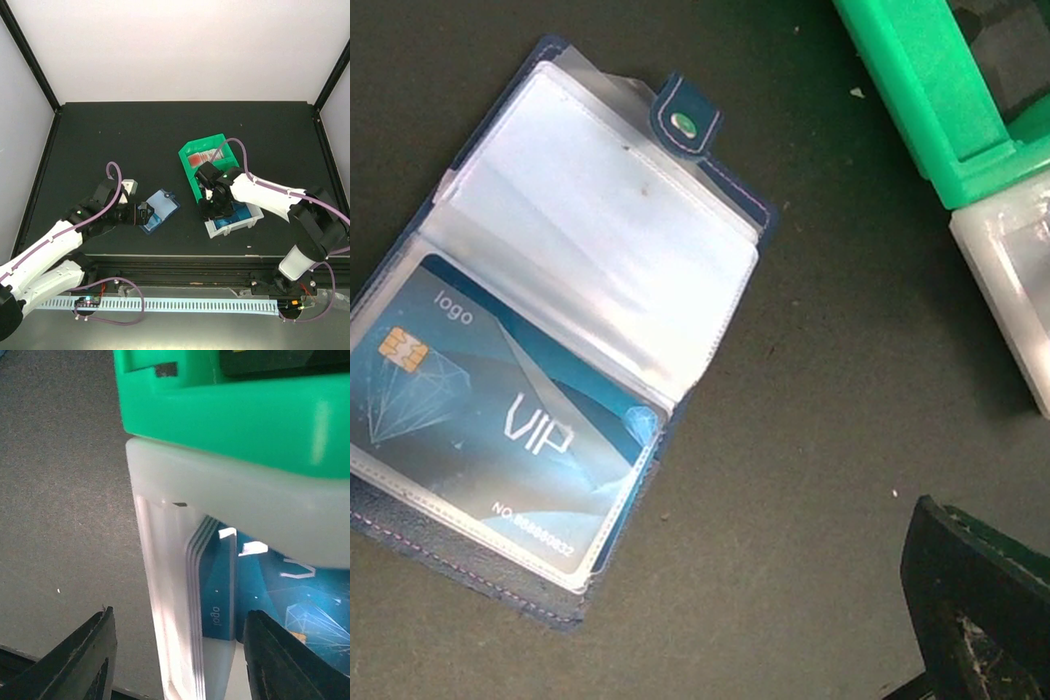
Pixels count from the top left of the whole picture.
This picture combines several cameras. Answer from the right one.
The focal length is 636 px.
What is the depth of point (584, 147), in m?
0.197
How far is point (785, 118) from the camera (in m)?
0.244
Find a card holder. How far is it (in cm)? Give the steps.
Pixel: (577, 248)
Opposite edges: (404, 552), (642, 85)
Apparent span = √((642 − 404)² + (552 − 85)²) = 524 px
Actual span ≈ 16.0 cm
Depth = focal length × actual span ÷ apparent span = 636 × 16.0 ÷ 524 = 19.4 cm
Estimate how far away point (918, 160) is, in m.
0.257
